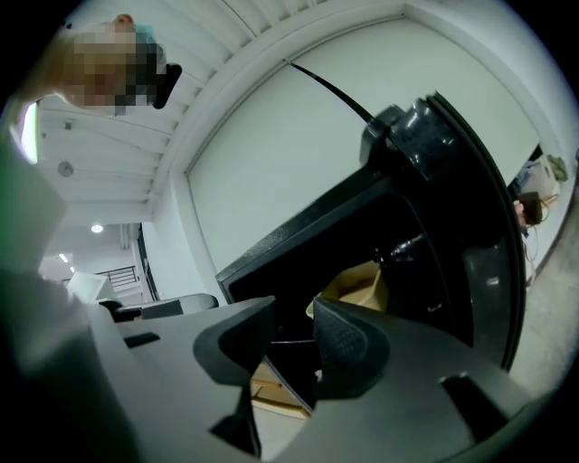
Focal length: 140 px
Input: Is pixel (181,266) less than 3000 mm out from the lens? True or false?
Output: True
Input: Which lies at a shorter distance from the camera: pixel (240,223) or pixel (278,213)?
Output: Pixel (278,213)
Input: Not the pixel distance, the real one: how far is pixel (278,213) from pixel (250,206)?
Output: 269 mm
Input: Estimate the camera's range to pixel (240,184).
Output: 1085 mm
